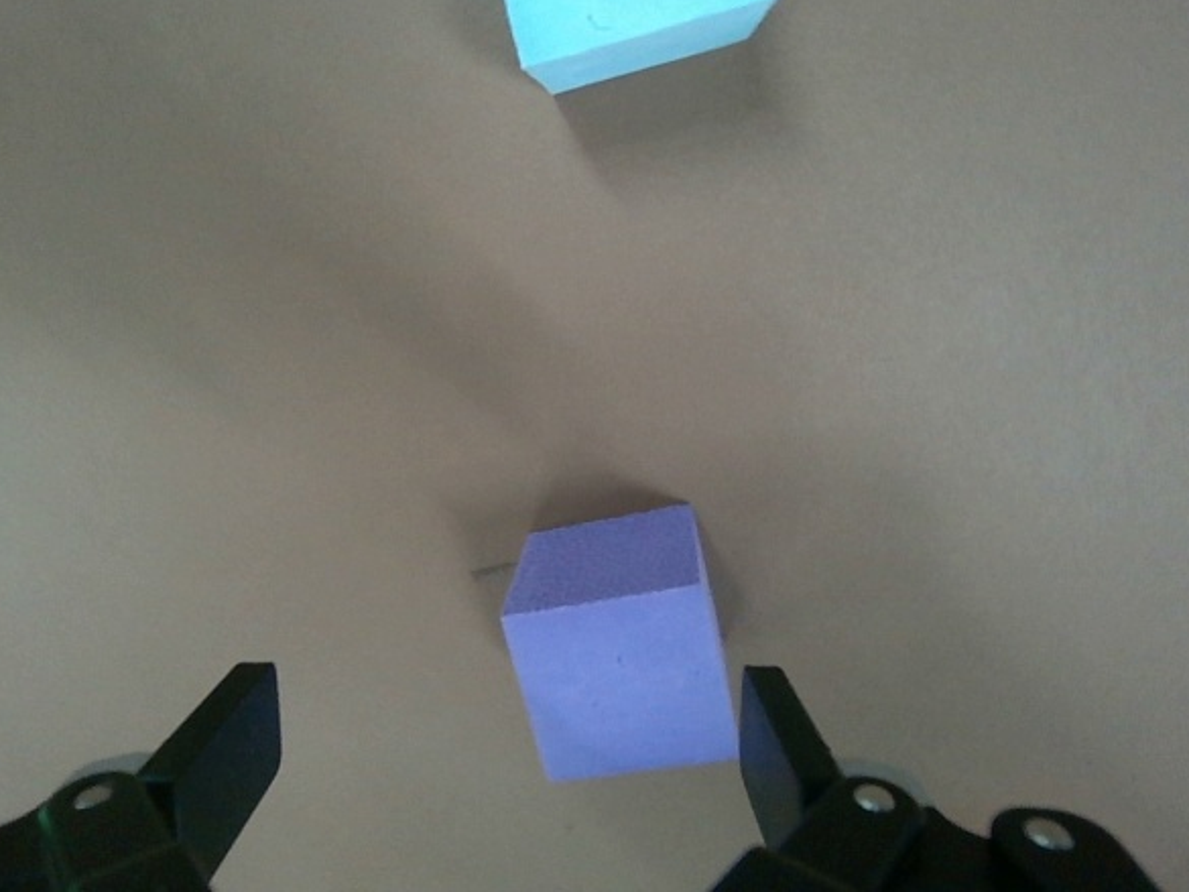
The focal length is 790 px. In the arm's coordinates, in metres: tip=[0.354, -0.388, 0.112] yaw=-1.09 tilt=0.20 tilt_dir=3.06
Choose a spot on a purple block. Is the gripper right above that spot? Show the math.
Purple block: pixel (616, 643)
Spot straight below the gripper: (567, 498)
Error right in the picture ≈ 0.020 m
Error up in the picture ≈ -0.017 m
Picture right, in the arm's axes = (cos(yaw), sin(yaw)) = (cos(-1.09), sin(-1.09)) = (0.462, -0.887)
Picture up, in the arm's axes = (-sin(yaw), cos(yaw)) = (0.887, 0.462)
Move = error right · picture right + error up · picture up = 0.020 · (0.462, -0.887) + (-0.017) · (0.887, 0.462) = (-0.006, -0.026) m
New position = tip + move = (0.354, -0.388) + (-0.006, -0.026) = (0.348, -0.414) m
Length of the move = √((-0.006)² + (-0.026)²) = 0.027 m
Lined up (within 0.02 m)? 0.027 ≥ 0.02, so no
